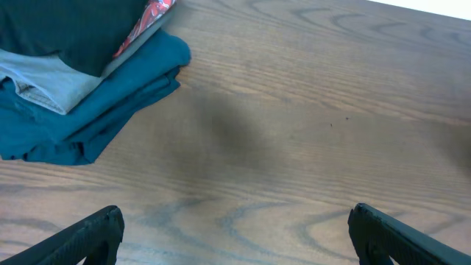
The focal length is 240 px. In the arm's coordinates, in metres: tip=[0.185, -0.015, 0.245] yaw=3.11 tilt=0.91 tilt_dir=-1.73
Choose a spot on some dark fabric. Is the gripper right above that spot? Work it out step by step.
Dark fabric: at (79, 29)
Where the gripper would land: (203, 238)
Offset right in the image ≈ -0.152 m
Offset up in the image ≈ 0.195 m
Image right, in the arm's axes = (cos(yaw), sin(yaw)) = (cos(3.11), sin(3.11)) = (-1.000, 0.032)
Image up, in the arm's axes = (-sin(yaw), cos(yaw)) = (-0.032, -1.000)
Move = offset right * image right + offset up * image up = -0.152 * (-1.000, 0.032) + 0.195 * (-0.032, -1.000) = (0.146, -0.200) m
Goal = tip + move = (0.185, -0.015) + (0.146, -0.200) = (0.331, -0.215) m
Distance to move = sqrt(0.146^2 + (-0.200)^2) = 0.248 m
Lined up (within 0.02 m)? 0.248 >= 0.02, so no
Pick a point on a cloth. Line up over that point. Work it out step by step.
Cloth: at (48, 137)
Where the gripper would land: (203, 238)
Offset right in the image ≈ -0.216 m
Offset up in the image ≈ 0.118 m
Image right, in the arm's axes = (cos(yaw), sin(yaw)) = (cos(3.11), sin(3.11)) = (-1.000, 0.032)
Image up, in the arm's axes = (-sin(yaw), cos(yaw)) = (-0.032, -1.000)
Move = offset right * image right + offset up * image up = -0.216 * (-1.000, 0.032) + 0.118 * (-0.032, -1.000) = (0.212, -0.125) m
Goal = tip + move = (0.185, -0.015) + (0.212, -0.125) = (0.397, -0.140) m
Distance to move = sqrt(0.212^2 + (-0.125)^2) = 0.246 m
Lined up to begin with (within 0.02 m)? 0.246 >= 0.02, so no
